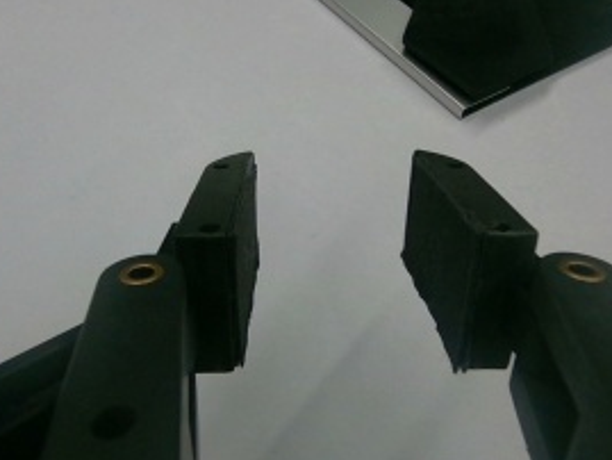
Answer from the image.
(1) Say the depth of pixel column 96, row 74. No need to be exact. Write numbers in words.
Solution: two hundred eighteen millimetres
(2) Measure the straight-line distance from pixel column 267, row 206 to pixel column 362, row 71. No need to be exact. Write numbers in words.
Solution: eighty-eight millimetres
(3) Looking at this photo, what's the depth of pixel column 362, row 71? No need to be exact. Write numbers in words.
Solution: two hundred twenty-five millimetres
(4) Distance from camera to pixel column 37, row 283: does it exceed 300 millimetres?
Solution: nope
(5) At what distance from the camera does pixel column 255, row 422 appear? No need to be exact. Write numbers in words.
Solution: one hundred thirty-seven millimetres
